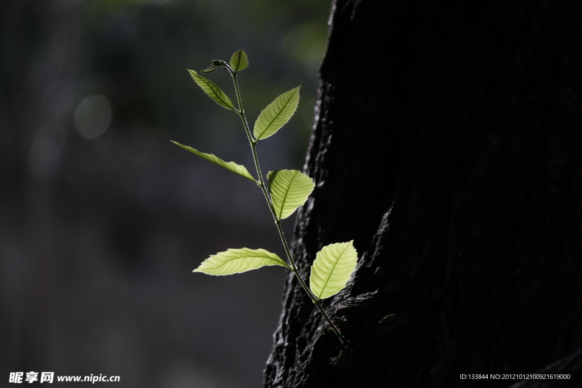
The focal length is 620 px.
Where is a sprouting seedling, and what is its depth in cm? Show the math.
Location: (274, 194)
Endpoints: (223, 62), (342, 343)
Apparent span = sqrt((342 - 223)^2 + (343 - 62)^2) = 305 px
Actual span: about 19.9 cm
Depth = focal length * actual span / apparent span = 620 * 19.9 / 305 = 40.5 cm
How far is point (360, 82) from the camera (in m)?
0.507
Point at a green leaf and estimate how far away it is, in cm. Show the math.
Location: (238, 261)
Endpoints: (192, 271), (279, 257)
Apparent span = sqrt((279 - 192)^2 + (271 - 257)^2) = 88 px
Actual span: about 5.7 cm
Depth = focal length * actual span / apparent span = 620 * 5.7 / 88 = 40.2 cm
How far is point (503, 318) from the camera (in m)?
0.424
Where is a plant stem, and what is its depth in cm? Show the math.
Location: (273, 212)
Endpoints: (228, 67), (343, 344)
Apparent span = sqrt((343 - 228)^2 + (344 - 67)^2) = 300 px
Actual span: about 19.8 cm
Depth = focal length * actual span / apparent span = 620 * 19.8 / 300 = 40.9 cm
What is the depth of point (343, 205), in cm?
50.0
